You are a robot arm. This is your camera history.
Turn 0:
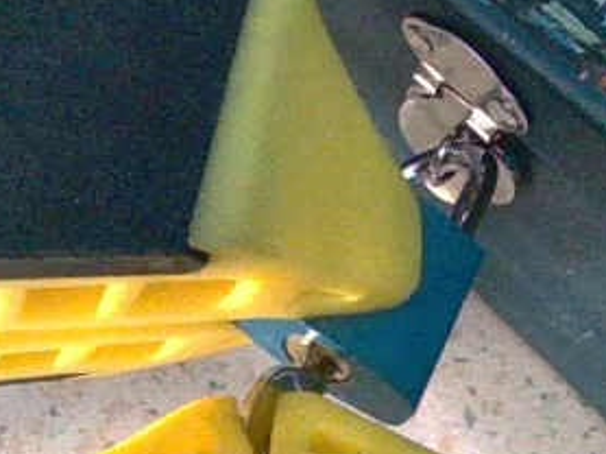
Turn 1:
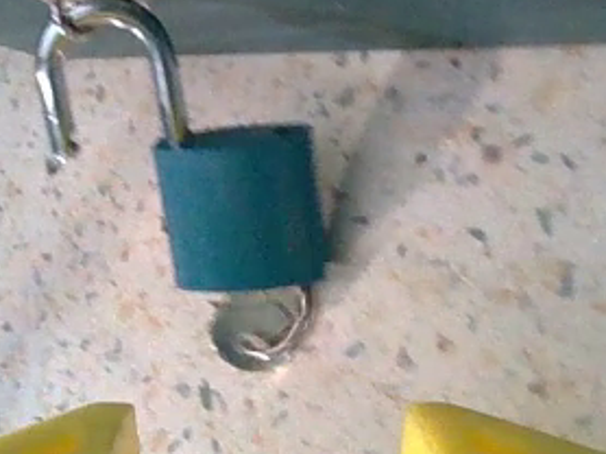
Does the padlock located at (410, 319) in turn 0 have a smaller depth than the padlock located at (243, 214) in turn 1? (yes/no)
Yes.
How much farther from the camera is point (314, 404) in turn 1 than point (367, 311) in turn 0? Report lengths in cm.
4.5 centimetres.
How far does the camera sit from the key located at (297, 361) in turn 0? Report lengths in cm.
~9.8 centimetres.
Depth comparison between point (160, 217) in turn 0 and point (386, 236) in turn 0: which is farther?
Point (386, 236) in turn 0.
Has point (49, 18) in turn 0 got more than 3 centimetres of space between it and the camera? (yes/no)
Yes.
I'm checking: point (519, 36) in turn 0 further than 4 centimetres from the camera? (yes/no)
Yes.
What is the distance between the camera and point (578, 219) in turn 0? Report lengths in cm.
~12.1 centimetres.
